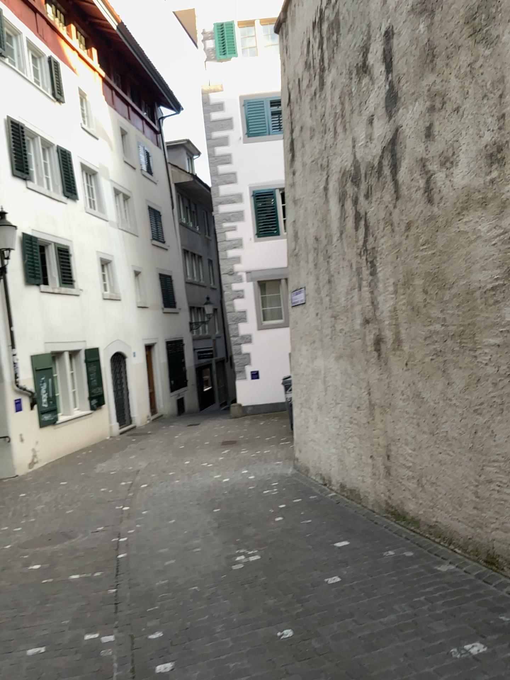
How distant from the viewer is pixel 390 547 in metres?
4.43

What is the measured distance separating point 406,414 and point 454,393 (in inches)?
35.8

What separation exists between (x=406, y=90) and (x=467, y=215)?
1336 millimetres

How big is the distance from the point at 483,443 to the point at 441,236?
1.44m

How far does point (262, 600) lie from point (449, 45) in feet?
12.8

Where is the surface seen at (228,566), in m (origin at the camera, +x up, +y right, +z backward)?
(-1.89, -0.21, -4.61)

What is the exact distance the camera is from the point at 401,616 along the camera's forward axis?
3238mm

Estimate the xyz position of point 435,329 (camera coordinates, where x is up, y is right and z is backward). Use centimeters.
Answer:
(2, 135, -424)

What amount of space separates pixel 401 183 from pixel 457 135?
0.87m

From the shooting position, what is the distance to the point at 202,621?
361 cm

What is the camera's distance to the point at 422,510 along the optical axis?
468cm

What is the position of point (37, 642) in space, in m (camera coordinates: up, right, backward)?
(-1.94, -1.35, -3.56)

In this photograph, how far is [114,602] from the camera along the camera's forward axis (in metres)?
4.13

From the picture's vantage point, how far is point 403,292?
4.75m

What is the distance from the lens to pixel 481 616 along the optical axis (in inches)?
123

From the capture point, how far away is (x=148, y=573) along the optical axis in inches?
184

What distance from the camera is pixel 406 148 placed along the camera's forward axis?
4426 millimetres
